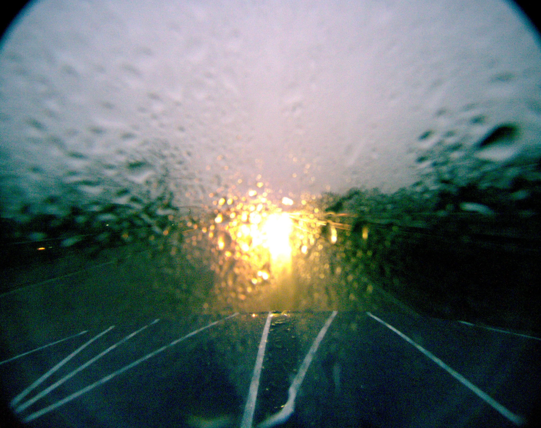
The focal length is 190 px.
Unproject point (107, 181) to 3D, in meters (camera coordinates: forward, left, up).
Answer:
(17.04, 14.73, 3.08)

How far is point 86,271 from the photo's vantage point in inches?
243

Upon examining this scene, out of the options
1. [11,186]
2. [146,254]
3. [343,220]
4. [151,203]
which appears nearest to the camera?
[146,254]

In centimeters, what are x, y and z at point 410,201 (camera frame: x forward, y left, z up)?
(6283, -4589, 475)

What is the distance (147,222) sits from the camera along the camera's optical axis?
21.9 metres

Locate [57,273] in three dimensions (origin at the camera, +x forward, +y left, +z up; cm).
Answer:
(613, 692, -185)

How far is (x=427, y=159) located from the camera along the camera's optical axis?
2486 centimetres

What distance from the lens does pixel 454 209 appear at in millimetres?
22284

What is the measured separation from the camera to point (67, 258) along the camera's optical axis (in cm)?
833

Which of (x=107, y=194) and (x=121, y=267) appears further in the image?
(x=107, y=194)

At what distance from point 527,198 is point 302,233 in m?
19.6

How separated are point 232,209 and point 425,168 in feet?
171

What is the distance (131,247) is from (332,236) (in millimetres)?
11743

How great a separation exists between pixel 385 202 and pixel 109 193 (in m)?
60.5

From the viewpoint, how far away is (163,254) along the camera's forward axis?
849cm

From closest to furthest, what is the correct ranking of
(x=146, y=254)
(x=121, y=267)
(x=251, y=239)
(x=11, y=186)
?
(x=121, y=267) → (x=146, y=254) → (x=251, y=239) → (x=11, y=186)

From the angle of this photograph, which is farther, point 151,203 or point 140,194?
point 151,203

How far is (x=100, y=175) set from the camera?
16137mm

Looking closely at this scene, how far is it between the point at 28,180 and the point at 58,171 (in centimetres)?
195

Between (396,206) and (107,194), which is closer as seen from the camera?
(107,194)

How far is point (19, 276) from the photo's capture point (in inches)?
235

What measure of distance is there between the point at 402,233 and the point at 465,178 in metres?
28.3

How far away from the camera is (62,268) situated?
672cm
